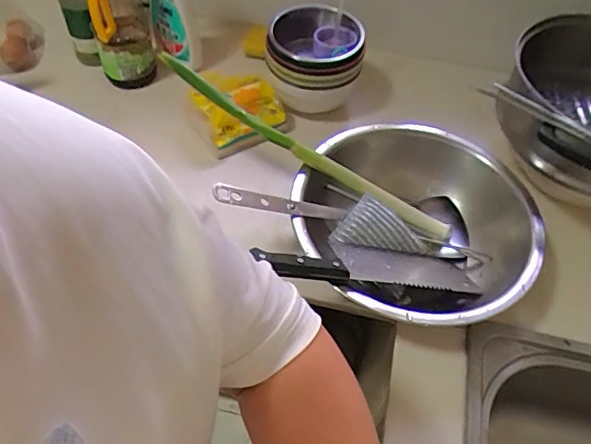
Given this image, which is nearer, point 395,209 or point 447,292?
point 447,292

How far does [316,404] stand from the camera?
1.011 feet

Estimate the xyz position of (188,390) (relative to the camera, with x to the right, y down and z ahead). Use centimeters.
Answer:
(-5.4, 8.5, 25.6)

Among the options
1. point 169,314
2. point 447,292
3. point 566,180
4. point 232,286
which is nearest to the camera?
point 169,314

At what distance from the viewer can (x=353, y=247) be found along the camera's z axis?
61.0 cm

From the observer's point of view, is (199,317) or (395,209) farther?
(395,209)

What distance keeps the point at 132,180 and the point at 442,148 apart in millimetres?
518

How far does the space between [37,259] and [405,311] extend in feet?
1.34

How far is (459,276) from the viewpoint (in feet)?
2.14

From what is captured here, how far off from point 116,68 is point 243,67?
0.824 feet

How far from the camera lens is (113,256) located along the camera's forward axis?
0.747ft

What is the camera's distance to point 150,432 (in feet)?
0.79

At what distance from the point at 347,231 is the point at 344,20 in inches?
12.49

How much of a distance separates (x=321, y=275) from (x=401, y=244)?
164 mm

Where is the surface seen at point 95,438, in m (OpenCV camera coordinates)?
(-0.088, 0.095, 0.221)

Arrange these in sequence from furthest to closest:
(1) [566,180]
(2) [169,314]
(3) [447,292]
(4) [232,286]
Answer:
(1) [566,180] → (3) [447,292] → (4) [232,286] → (2) [169,314]

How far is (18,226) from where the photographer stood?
19.4cm

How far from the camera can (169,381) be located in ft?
0.81

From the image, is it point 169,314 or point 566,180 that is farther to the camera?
point 566,180

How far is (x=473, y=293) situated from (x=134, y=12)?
2.217 feet

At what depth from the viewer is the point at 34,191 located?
19.9 cm

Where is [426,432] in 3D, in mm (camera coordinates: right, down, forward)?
(138, 222, 533)

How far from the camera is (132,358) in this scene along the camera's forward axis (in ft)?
0.76
